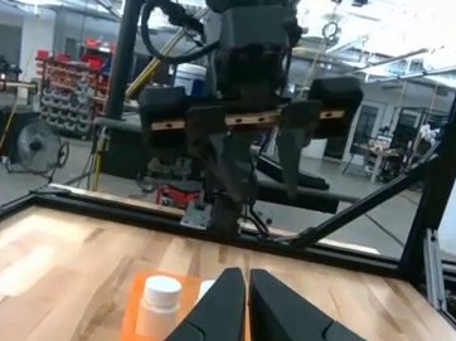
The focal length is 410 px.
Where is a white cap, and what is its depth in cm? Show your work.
Location: (154, 300)
Opposite edges: (144, 291), (180, 291)
Size in the image = 180 - 144 = 36 px
True size ≈ 3.6 cm
Distance = focal length * true size / size in the image = 410 * 3.6 / 36 = 41.0 cm
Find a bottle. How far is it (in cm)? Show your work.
Location: (149, 324)
Opposite edges: (141, 304), (179, 309)
Size in the image = sqrt((179 - 141)^2 + (309 - 304)^2) = 38 px
True size ≈ 3.8 cm
Distance = focal length * true size / size in the image = 410 * 3.8 / 38 = 41.0 cm
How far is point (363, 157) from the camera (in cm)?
465.3
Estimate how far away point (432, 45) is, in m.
4.480
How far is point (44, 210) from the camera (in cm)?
77.7
